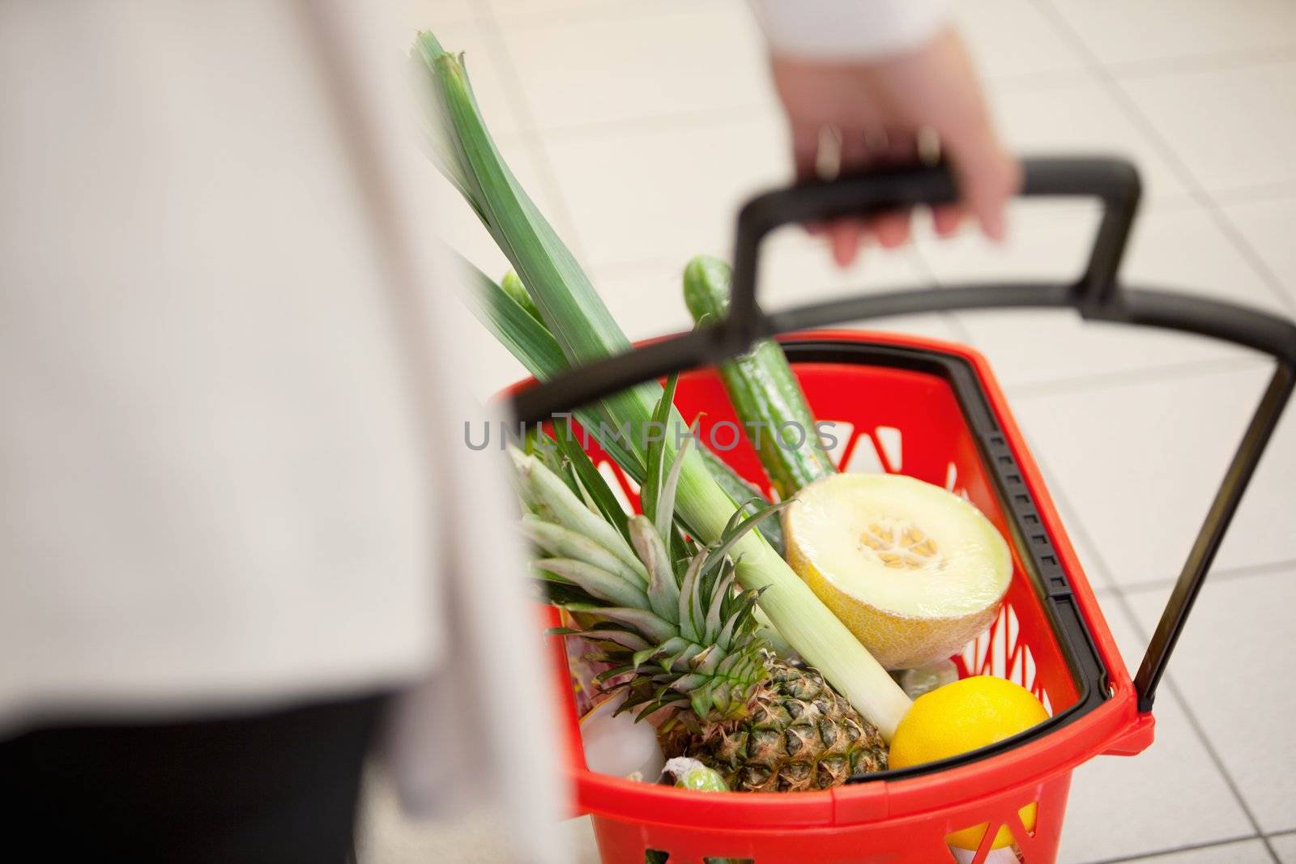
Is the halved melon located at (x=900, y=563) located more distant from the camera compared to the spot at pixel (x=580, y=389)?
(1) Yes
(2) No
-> (1)
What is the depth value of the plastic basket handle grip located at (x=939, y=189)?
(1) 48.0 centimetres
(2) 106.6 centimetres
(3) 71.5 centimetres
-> (3)
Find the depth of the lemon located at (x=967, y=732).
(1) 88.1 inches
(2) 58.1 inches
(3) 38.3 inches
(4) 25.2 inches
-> (3)
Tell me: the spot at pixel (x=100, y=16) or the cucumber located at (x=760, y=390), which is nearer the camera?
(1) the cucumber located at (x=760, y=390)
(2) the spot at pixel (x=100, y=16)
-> (2)
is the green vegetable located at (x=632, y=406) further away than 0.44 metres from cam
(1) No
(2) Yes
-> (2)
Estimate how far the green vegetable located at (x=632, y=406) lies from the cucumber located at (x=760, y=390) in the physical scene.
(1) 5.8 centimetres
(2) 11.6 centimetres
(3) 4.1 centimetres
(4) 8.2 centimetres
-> (2)
